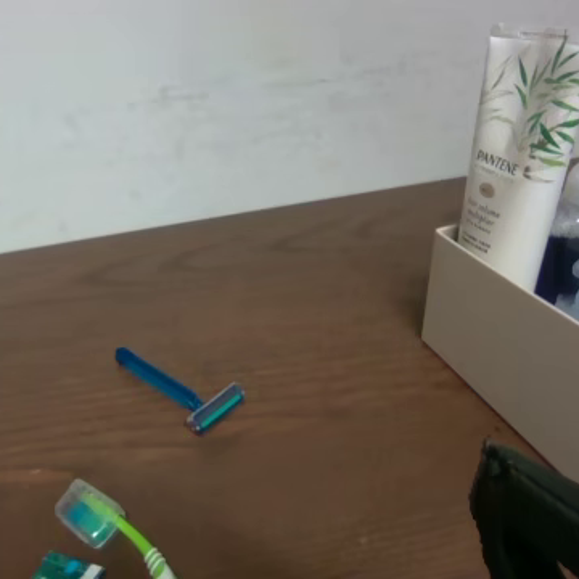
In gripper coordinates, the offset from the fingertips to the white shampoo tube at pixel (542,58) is 16.6 centimeters right, 6.3 centimeters up and 21.5 centimeters forward.
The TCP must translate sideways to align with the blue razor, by 0.4 centimeters left.
